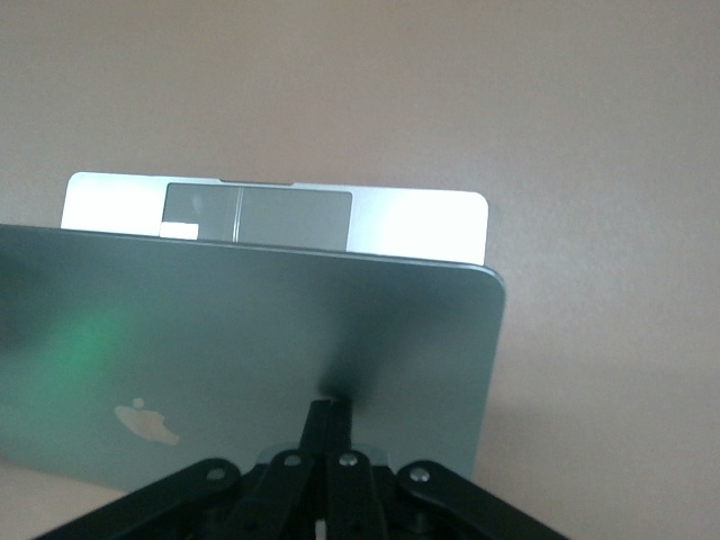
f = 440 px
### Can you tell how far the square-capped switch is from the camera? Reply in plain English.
I don't see any square-capped switch in this image.

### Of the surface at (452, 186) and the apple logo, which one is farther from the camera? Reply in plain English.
Of the apple logo and the surface at (452, 186), the one with the larger depth is the surface at (452, 186).

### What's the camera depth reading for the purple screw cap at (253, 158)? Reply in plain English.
I'd need a view that shows the purple screw cap, and this one doesn't.

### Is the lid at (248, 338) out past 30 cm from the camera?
no

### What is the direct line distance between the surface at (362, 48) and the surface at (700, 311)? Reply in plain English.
From the surface at (362, 48) to the surface at (700, 311) it is 26.2 cm.

